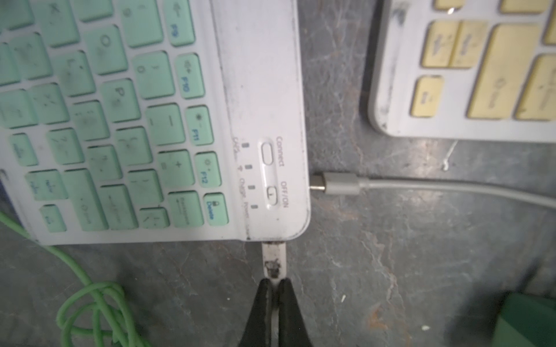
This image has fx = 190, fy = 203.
| farther target (the point at 355,58, the point at 299,241) | the point at 299,241 |
| the point at 262,267 distance to camera | 114 mm |
| the point at 291,122 camera depth | 72 mm |
| depth to the point at 415,210 | 94 mm |
| camera depth of the point at 117,76 | 78 mm |
| distance from the point at 415,210 to the point at 260,300 | 82 mm |
| the point at 260,300 camera depth | 77 mm |
